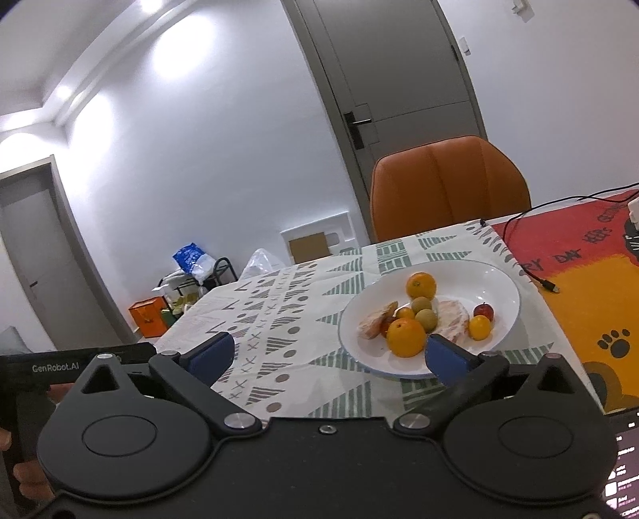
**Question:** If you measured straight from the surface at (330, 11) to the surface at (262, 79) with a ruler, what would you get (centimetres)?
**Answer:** 60.4 centimetres

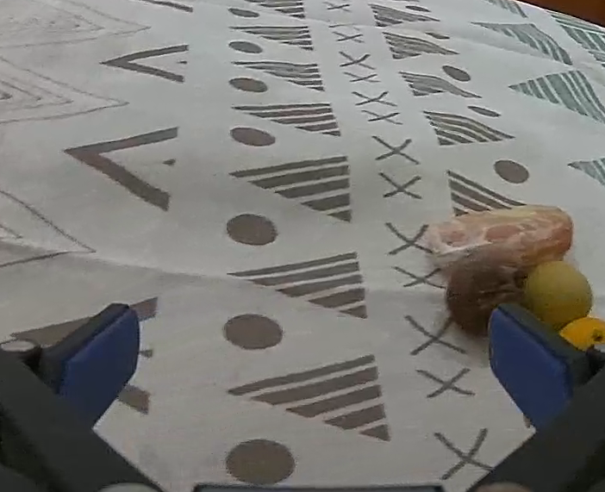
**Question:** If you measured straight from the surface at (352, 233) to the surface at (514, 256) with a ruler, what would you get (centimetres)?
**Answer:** 6.2 centimetres

